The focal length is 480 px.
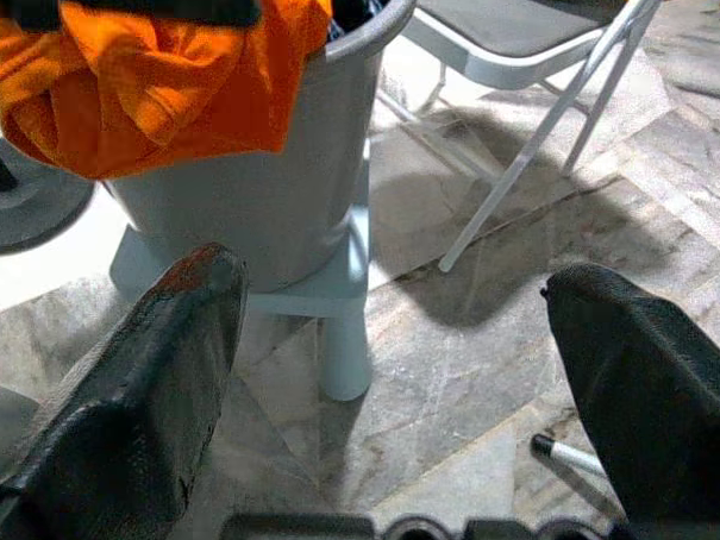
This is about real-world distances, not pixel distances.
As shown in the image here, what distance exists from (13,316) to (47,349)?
92 millimetres

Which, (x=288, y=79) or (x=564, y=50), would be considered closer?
(x=288, y=79)

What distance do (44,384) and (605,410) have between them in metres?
0.88

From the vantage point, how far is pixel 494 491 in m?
0.73

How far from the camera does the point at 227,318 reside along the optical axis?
8.8 centimetres

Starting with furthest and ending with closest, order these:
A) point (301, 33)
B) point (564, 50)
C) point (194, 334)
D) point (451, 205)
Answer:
point (451, 205)
point (564, 50)
point (301, 33)
point (194, 334)

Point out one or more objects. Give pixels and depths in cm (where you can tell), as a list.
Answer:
- small white stool [339, 337]: 65.0 cm
- grey laundry bin [256, 181]

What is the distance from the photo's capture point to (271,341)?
83.3 centimetres

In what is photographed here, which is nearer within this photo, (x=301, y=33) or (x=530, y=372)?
(x=301, y=33)

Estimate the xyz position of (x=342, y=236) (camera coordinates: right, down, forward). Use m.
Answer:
(-0.021, -0.041, 0.582)

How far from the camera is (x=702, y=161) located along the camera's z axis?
3.793 ft

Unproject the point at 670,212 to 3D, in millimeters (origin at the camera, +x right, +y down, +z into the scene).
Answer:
(685, -127, 1057)

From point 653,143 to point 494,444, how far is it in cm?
87.7

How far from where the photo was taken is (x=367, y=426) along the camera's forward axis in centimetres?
77.2

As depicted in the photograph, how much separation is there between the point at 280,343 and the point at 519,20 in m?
0.62

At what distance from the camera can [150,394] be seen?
6.1cm

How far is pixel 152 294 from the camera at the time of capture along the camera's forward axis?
0.07 metres

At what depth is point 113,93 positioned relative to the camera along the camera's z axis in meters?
0.24
